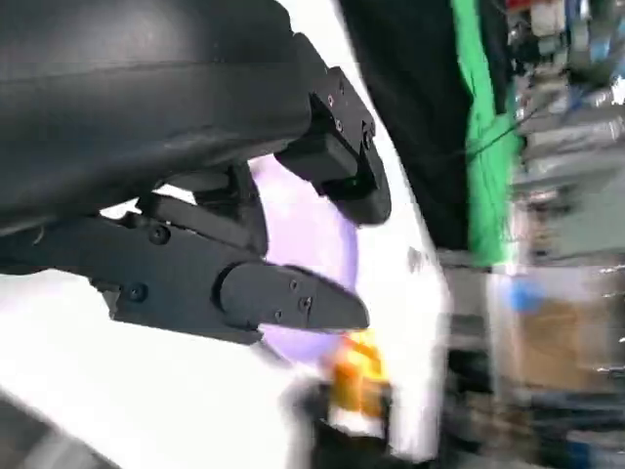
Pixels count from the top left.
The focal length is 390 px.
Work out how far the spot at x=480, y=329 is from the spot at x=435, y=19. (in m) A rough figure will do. 0.97m
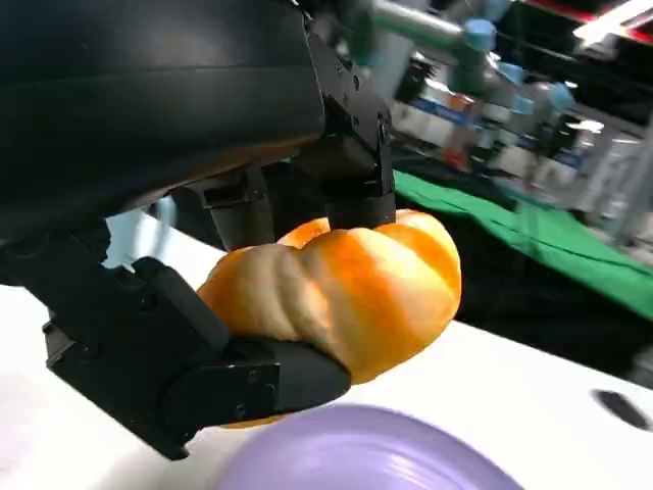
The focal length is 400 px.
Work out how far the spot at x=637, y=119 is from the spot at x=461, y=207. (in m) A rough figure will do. 5.39m
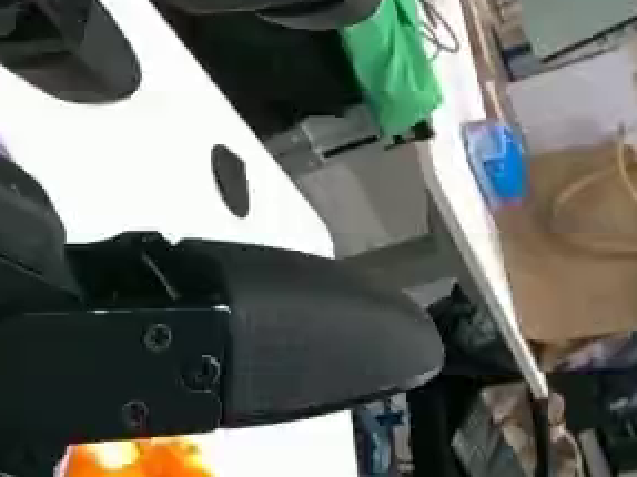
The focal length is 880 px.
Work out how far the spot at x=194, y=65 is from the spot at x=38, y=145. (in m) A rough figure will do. 0.25m
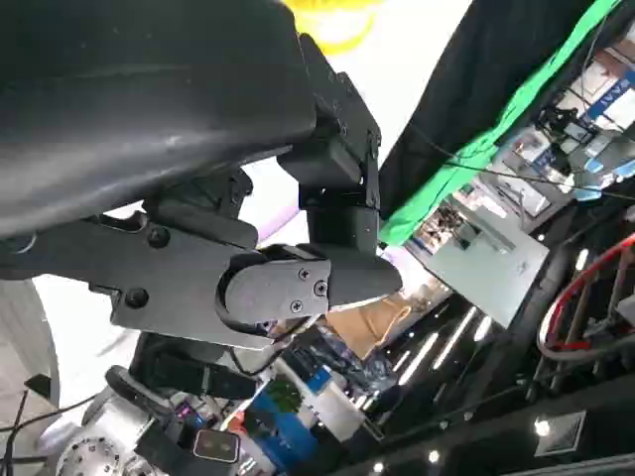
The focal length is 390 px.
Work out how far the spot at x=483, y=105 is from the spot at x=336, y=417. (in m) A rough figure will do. 5.22m
